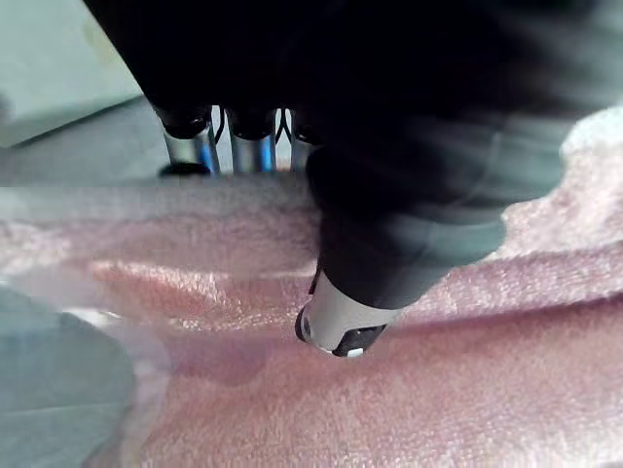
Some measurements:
Along the camera's viewing axis, the point at column 424, row 254 is 6.0 centimeters out.
The point at column 18, row 340 lies at roughly 13.9 centimeters from the camera.
Of the point at column 370, row 264 and the point at column 63, row 319, nearest the camera position is the point at column 370, row 264.
The point at column 411, row 270 has a depth from the camera of 6.3 centimeters.
Looking at the point at column 64, row 357 and the point at column 470, row 180, the one further back is the point at column 64, row 357.
The real-world distance between the point at column 411, row 270 and the point at column 470, row 180 is approximately 2.2 centimeters.
